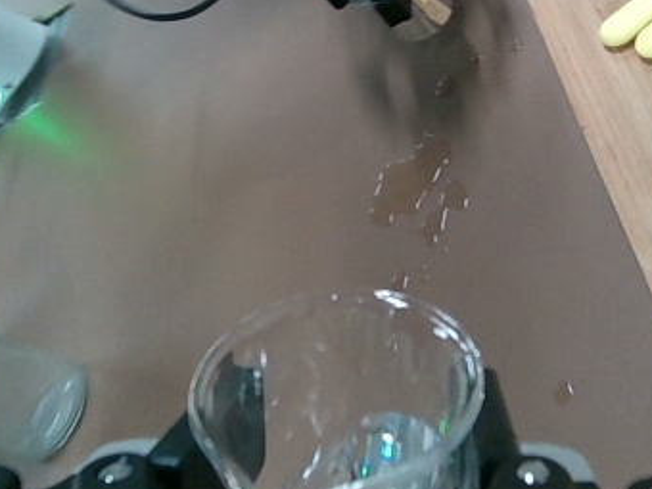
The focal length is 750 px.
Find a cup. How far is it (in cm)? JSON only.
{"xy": [334, 407], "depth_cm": 16.9}
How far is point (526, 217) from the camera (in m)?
0.41
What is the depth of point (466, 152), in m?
0.46
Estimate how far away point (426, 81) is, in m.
0.52
